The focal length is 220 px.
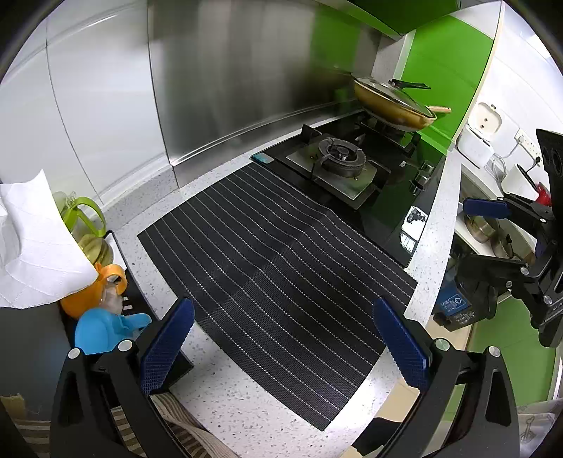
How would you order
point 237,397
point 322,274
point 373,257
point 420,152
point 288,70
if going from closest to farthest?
point 237,397
point 322,274
point 373,257
point 288,70
point 420,152

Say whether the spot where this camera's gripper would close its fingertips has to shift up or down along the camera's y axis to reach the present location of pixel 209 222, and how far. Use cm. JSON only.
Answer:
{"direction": "up", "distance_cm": 6.4}

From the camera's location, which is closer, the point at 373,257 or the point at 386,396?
the point at 386,396

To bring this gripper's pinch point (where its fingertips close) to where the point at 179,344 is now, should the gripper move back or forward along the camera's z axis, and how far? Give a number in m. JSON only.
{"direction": "back", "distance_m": 0.045}

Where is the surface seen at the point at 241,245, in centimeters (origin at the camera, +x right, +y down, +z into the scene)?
(-6.9, 0.9, 35.0)

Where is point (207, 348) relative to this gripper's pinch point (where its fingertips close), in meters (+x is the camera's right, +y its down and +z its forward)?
(-0.102, 0.111, 0.122)

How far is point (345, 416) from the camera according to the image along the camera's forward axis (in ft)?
0.694

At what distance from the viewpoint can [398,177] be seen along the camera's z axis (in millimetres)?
513

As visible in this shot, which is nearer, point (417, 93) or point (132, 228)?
point (132, 228)

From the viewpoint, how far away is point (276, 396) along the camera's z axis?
0.740 feet

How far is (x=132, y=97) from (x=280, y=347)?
432 millimetres

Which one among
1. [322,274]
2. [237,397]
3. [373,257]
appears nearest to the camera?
[237,397]

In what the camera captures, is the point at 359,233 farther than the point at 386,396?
Yes

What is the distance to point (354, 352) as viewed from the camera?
0.879 feet

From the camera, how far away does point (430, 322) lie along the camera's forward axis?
1068 millimetres

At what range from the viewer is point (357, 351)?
269mm

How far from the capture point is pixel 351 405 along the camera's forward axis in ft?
0.728

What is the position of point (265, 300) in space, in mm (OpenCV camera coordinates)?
(-26, 87, 301)

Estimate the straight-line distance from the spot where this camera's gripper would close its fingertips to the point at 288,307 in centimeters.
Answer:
18.1

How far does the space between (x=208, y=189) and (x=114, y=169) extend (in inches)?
7.78

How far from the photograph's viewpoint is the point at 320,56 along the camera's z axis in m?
0.442

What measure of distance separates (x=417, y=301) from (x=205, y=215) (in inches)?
16.32

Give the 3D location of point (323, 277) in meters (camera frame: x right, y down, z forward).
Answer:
(0.063, 0.060, 0.332)

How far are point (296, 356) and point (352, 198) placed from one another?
31.9 centimetres

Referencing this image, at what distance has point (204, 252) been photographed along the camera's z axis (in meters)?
0.334

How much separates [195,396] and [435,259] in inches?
19.54
